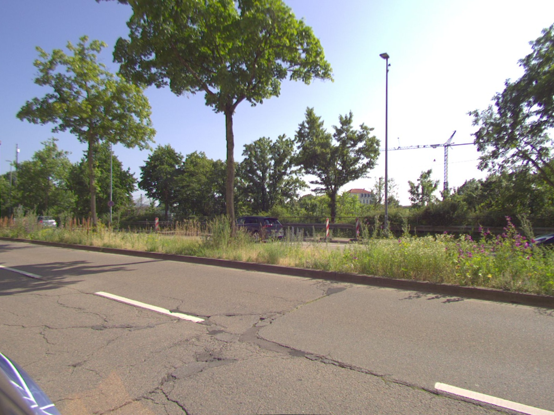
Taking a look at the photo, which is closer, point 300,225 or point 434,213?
point 434,213

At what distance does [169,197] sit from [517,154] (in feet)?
99.5

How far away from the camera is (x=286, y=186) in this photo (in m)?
33.0

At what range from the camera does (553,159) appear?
1695 centimetres

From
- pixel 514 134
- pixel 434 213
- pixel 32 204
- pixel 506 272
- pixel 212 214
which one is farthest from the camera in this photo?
pixel 32 204

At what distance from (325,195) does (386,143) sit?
5883mm

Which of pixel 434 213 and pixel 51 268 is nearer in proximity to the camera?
pixel 51 268

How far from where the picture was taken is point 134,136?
16.6 m

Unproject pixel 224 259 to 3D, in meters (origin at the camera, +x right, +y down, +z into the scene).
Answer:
(-1.46, 1.42, 9.83)

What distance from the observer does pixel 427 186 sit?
23.3 metres

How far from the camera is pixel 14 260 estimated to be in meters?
12.6

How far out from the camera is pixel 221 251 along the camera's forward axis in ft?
35.5

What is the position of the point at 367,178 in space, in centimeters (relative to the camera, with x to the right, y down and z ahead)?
(639, -199, 2413)

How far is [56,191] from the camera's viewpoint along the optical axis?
55.1m

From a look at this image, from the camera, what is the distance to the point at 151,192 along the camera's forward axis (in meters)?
36.4

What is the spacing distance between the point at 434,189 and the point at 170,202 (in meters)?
27.9

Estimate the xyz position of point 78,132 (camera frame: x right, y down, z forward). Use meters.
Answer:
(-9.58, -3.53, 17.13)

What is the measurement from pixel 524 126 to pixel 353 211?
1749cm

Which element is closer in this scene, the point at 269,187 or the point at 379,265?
the point at 379,265

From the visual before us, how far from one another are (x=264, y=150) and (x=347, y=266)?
75.6 ft

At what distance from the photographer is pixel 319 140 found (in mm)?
23663

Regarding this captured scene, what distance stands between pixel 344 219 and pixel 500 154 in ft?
37.3

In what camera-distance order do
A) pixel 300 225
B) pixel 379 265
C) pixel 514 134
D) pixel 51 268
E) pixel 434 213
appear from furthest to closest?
pixel 300 225, pixel 434 213, pixel 514 134, pixel 51 268, pixel 379 265
